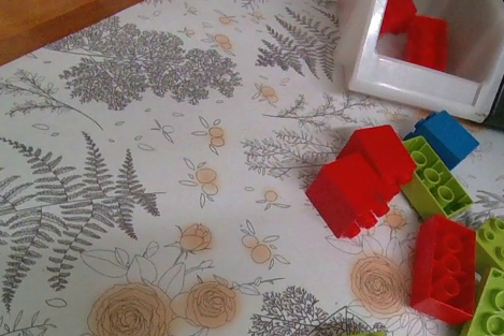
- If only the right half of the picture were kept, would the blue lego at (450, 141) be cropped out?
- no
- Where would you grab the red plastic lego brick at (444, 280), its left or right side, to pull it out toward the nearest side edge of the image?
- right
- With x increasing rightward, is the step dx from the floral table cover at (128, 224) to the image centre positive?
- yes
